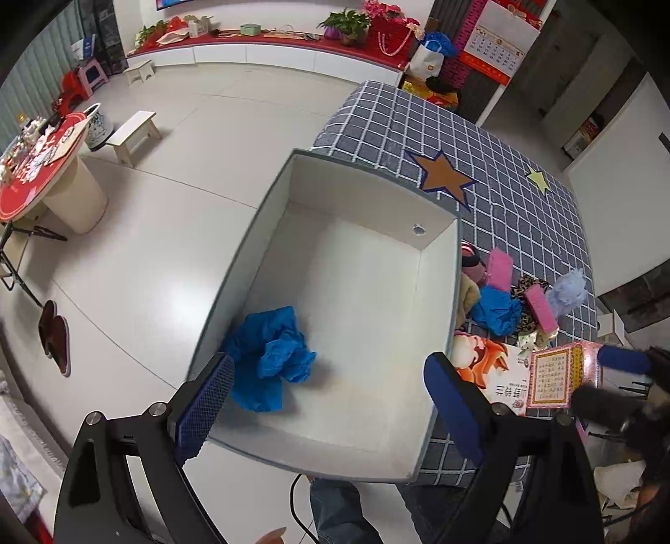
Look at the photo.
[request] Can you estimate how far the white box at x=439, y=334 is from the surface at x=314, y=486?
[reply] ~65.0 cm
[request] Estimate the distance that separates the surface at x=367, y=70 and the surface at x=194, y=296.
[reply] ~160.7 cm
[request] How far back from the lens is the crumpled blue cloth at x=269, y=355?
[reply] ~22.2 cm
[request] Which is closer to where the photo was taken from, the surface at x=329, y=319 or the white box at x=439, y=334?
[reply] The white box at x=439, y=334
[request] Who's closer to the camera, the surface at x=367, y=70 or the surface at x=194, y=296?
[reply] The surface at x=194, y=296
